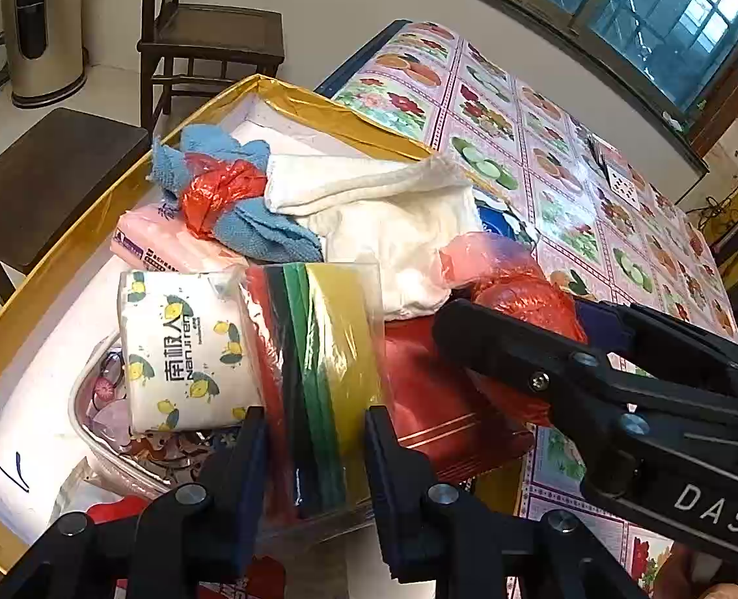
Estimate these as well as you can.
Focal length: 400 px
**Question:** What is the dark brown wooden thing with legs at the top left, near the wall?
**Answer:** A wooden chair

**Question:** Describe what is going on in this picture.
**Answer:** A black gripper reaches over a gold-edged box filled with household odds and ends, with its jaws around a clear packet of colored strips. The box also holds cloths, soft packs and red plastic. Behind it are a table with a patterned cover, dark wooden seats and a window.

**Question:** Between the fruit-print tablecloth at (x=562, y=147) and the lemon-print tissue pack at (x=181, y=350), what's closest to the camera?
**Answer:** lemon-print tissue pack

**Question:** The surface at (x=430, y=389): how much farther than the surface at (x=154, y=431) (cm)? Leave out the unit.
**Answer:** 4.0

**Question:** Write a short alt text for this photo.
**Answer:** A black gripper reaches into a gold-edged box of assorted household items beside a table.

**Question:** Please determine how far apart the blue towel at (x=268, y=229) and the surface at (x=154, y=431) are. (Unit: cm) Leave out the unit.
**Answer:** 9.1

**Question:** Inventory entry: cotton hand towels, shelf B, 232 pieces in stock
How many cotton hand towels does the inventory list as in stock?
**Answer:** The inventory lists 232 pieces in stock.

